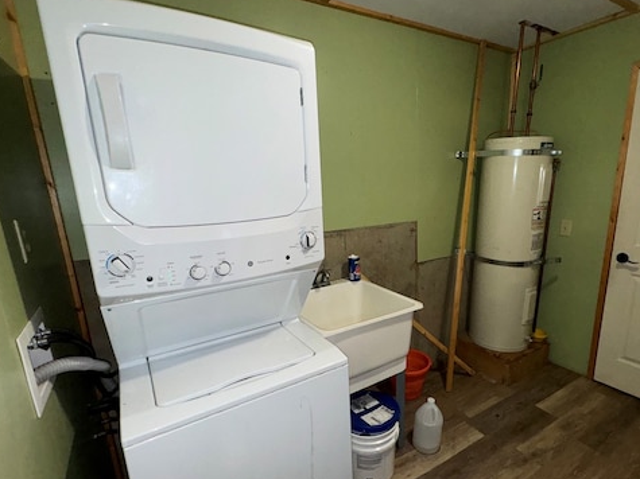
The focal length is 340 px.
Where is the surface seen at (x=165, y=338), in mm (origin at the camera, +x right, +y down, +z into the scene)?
(-473, 316, 1103)

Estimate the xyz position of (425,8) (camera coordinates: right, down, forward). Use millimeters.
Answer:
(585, -1240, 1838)

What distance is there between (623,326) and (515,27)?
2.01 m

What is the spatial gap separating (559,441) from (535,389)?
0.48m

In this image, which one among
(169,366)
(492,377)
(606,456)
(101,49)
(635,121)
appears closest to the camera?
(101,49)

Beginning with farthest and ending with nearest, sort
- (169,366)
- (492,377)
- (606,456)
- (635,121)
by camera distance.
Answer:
1. (492,377)
2. (635,121)
3. (606,456)
4. (169,366)

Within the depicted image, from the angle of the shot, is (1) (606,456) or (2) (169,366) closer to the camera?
(2) (169,366)

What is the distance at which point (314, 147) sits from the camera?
1129 mm

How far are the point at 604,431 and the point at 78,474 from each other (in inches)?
98.6

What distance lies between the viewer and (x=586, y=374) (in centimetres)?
214

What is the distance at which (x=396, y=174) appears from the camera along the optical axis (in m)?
2.14

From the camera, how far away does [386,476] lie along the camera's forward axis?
1537 mm

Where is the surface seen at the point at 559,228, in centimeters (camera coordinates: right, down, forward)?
(174, -8, 223)

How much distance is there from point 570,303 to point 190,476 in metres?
2.53

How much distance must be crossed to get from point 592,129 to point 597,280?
3.25ft

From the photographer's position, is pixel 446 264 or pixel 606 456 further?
pixel 446 264

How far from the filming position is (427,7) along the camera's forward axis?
1.82 meters

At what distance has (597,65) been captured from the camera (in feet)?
6.36

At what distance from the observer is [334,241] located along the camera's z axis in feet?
6.52

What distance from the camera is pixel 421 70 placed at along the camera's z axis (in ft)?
6.92

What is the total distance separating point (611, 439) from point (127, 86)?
2.63 meters

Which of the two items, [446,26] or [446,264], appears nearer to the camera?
[446,26]

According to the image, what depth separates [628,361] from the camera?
1.91 meters
